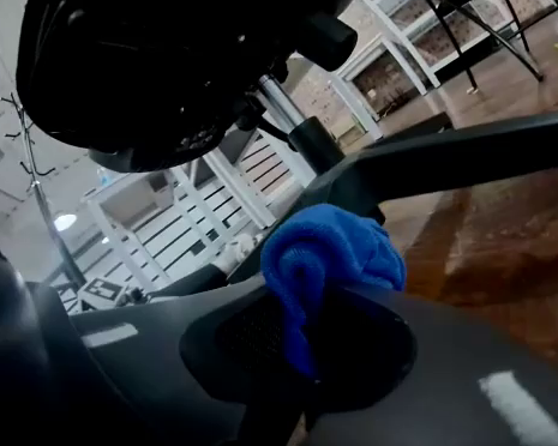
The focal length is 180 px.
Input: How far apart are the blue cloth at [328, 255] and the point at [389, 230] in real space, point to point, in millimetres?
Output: 277 millimetres
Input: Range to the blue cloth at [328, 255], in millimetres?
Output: 90 millimetres
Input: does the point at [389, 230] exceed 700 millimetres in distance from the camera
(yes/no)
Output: no
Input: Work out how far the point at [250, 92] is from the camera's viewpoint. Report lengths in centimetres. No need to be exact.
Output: 24 centimetres
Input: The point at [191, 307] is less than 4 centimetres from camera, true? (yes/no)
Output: no
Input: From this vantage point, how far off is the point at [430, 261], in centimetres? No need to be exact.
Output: 19 centimetres
